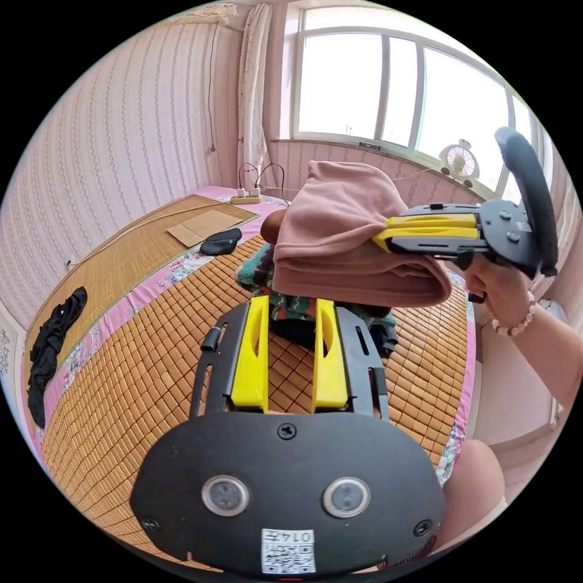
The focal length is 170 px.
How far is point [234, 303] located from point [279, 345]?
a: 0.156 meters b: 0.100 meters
a: 0.156 meters

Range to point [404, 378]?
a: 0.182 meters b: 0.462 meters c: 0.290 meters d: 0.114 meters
c: 0.290 meters

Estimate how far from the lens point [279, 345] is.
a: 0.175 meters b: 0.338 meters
b: 0.338 meters

